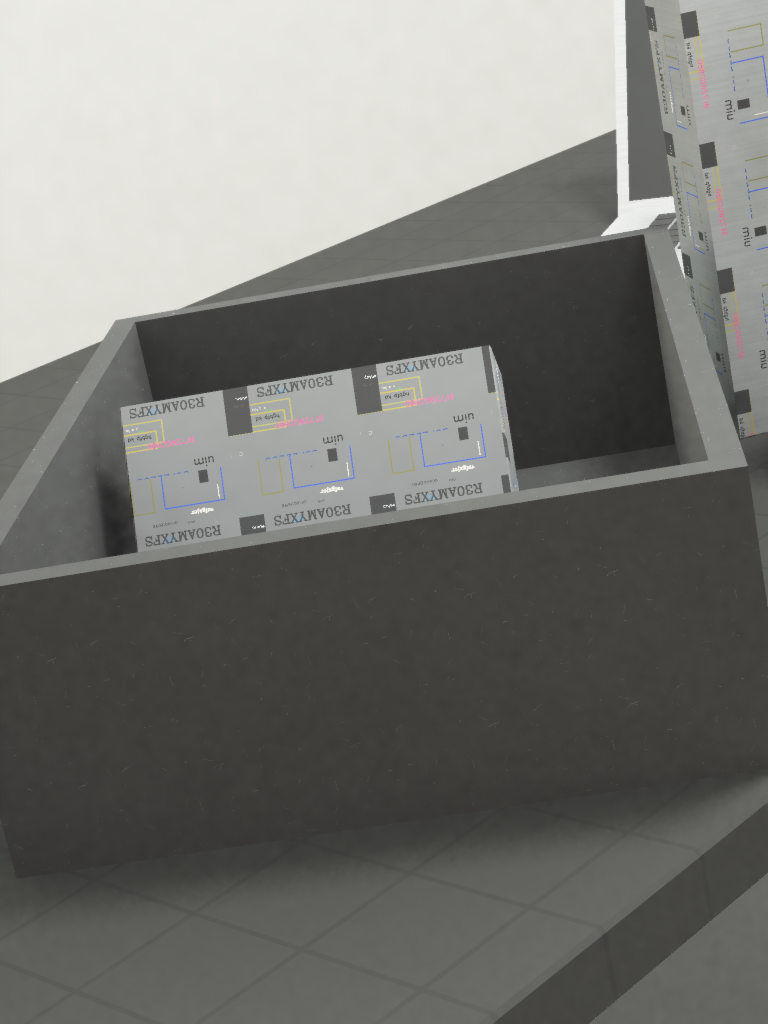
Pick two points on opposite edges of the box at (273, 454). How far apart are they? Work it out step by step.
True size ≈ 17.8 cm
Opposite edges: (128, 478), (507, 417)
Size in the image = √((507 − 128)² + (478 − 417)²) = 384 px
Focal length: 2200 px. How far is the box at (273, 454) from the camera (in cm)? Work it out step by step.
Distance from the camera = focal length × true size ÷ size in the image = 2200 × 17.8 ÷ 384 = 102.0 cm
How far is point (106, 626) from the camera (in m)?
0.81
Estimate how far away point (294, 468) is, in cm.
100.9
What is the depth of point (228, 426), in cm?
101.6
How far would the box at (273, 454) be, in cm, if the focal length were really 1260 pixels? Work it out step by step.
Distance from the camera = focal length × true size ÷ size in the image = 1260 × 17.8 ÷ 384 = 58.4 cm
